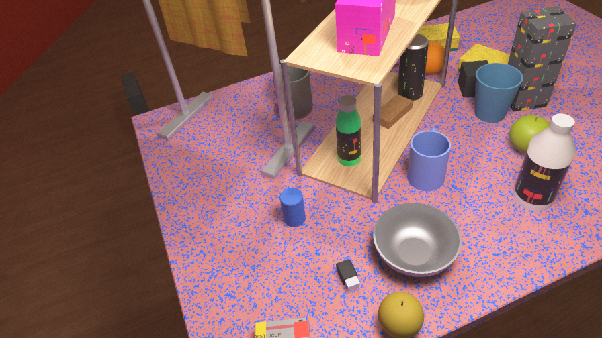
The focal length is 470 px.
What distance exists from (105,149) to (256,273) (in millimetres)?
1967

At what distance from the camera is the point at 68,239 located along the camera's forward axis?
6.750 feet

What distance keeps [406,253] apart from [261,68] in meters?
2.258

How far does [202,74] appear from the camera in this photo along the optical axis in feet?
9.333

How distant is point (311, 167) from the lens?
2.913 ft

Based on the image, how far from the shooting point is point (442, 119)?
954 millimetres

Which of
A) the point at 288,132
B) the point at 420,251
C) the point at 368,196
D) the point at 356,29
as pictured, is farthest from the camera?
the point at 288,132

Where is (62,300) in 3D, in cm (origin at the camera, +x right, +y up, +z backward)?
(-93.5, -51.8, -184.4)

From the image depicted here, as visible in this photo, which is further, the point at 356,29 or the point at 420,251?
the point at 420,251

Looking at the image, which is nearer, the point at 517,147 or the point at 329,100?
the point at 517,147

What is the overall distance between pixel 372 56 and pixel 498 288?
0.388 m

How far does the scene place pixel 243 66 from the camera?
2867mm

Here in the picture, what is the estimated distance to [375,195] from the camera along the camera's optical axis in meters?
0.806

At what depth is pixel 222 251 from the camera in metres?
0.782

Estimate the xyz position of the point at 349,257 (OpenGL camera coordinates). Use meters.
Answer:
(0.078, -0.141, -0.751)

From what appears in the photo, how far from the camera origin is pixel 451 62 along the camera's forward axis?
108.8 centimetres

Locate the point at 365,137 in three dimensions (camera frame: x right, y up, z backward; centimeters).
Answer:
(12.7, 6.3, -93.2)

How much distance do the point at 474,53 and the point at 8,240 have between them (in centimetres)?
206.2

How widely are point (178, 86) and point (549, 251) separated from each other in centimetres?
75.0

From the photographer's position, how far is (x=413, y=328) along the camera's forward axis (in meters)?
0.618

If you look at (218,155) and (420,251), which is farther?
(218,155)

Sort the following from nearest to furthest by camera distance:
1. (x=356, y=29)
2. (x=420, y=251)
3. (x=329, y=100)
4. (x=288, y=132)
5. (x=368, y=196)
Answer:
1. (x=356, y=29)
2. (x=420, y=251)
3. (x=368, y=196)
4. (x=288, y=132)
5. (x=329, y=100)

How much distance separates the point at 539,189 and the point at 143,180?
190.0 cm
